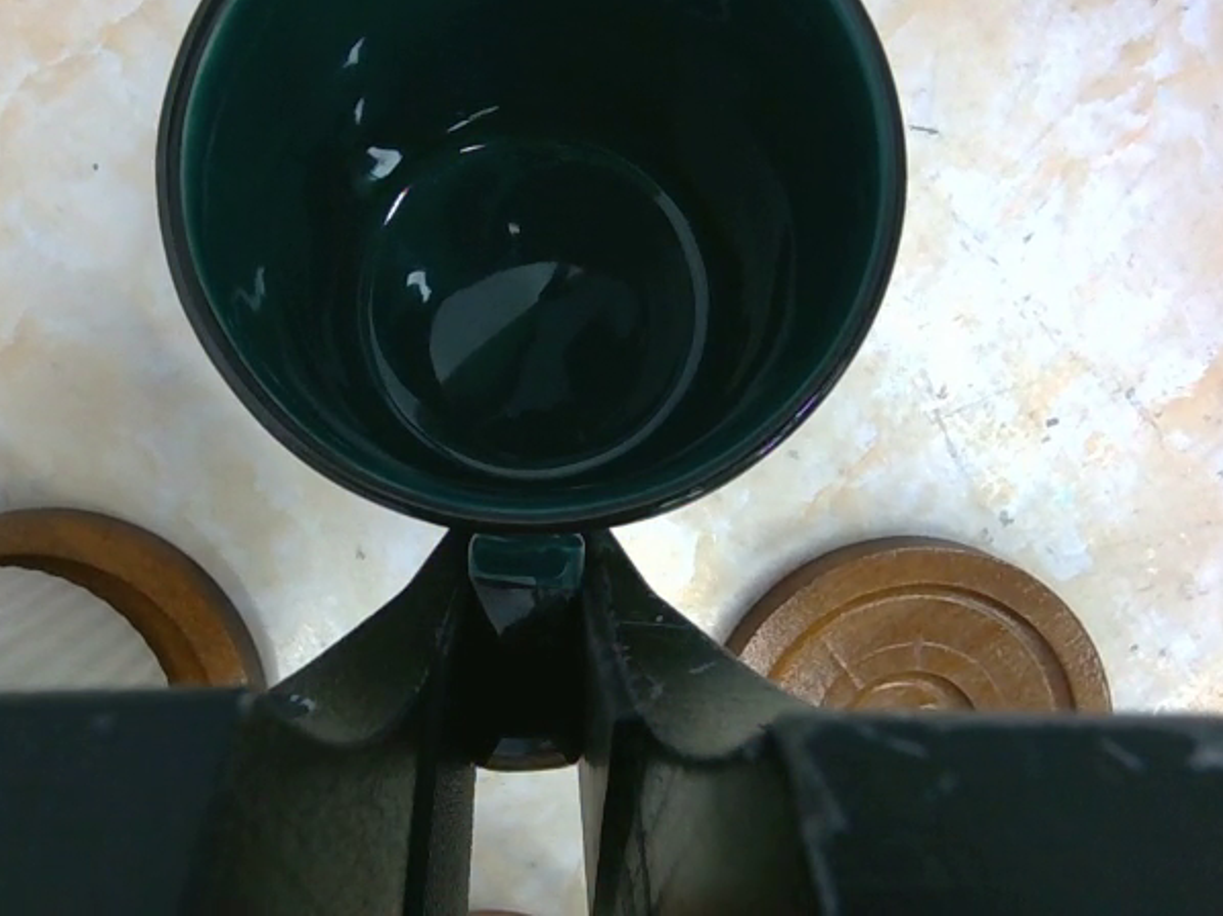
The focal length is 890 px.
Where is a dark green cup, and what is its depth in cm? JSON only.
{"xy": [536, 170], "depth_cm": 15.8}
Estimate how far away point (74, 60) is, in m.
0.21
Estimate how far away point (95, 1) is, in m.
0.21
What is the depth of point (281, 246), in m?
0.13
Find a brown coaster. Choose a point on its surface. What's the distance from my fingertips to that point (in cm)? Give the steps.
Where the fingertips would meet: at (530, 540), depth ≈ 14.9 cm
Brown coaster: at (909, 624), depth ≈ 23.0 cm
Forward = object depth - fingertip depth = 23.0 - 14.9 = 8.1 cm
Right of the fingertips ≈ 9.9 cm
Down from the fingertips ≈ 3.3 cm
Distance = sqrt(forward^2 + right^2 + down^2) = sqrt(8.1^2 + 9.9^2 + 3.3^2) = 13.2 cm
